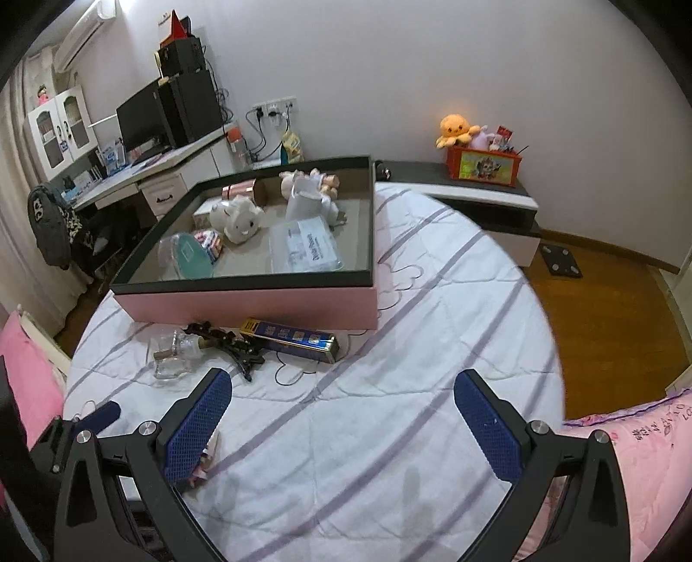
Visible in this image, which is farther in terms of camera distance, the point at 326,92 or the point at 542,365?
the point at 326,92

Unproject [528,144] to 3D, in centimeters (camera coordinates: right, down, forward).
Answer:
(96.6, -78.3, 95.0)

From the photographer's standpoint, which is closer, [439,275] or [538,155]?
[439,275]

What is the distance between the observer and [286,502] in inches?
4.98

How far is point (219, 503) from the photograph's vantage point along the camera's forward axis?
0.12m

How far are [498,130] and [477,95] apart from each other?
0.21m

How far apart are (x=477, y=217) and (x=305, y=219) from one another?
0.98m

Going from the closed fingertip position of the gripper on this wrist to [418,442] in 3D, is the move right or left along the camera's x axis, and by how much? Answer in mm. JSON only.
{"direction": "right", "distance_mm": 47}

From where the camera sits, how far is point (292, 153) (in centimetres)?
113.8

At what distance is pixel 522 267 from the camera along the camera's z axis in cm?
114.0

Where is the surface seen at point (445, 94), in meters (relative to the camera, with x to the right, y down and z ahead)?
(0.487, -0.940, 0.907)

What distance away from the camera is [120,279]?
229 mm

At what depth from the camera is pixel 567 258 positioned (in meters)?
1.15

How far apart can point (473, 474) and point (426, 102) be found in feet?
4.46

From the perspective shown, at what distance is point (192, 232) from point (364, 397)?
1.144 feet

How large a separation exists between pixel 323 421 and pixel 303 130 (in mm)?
1402

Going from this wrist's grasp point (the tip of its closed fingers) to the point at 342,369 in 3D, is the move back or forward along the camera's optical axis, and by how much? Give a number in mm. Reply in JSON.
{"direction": "forward", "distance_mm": 59}

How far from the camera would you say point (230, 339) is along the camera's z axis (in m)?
0.21

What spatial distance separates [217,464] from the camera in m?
0.14

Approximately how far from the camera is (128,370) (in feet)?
0.66

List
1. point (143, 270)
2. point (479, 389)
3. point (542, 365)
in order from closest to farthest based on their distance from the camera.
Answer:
point (479, 389)
point (542, 365)
point (143, 270)

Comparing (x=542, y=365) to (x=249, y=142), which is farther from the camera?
(x=249, y=142)

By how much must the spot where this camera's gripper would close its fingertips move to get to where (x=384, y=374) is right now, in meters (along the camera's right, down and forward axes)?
(0.029, 0.018, 0.051)

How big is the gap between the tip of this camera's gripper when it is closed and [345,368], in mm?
61

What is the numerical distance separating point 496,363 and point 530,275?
4.258 feet

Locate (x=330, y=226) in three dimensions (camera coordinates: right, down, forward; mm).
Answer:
(-12, -83, 308)

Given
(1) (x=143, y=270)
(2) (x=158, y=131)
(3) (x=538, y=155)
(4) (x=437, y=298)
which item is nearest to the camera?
(4) (x=437, y=298)
